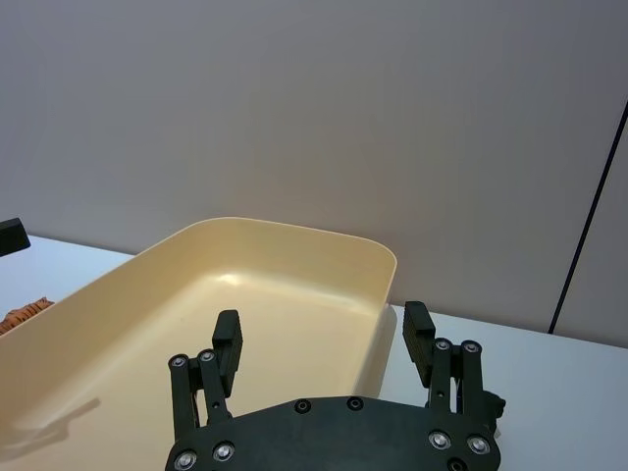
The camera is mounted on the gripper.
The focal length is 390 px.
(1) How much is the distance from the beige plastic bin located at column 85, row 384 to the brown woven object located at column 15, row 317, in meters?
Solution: 0.089
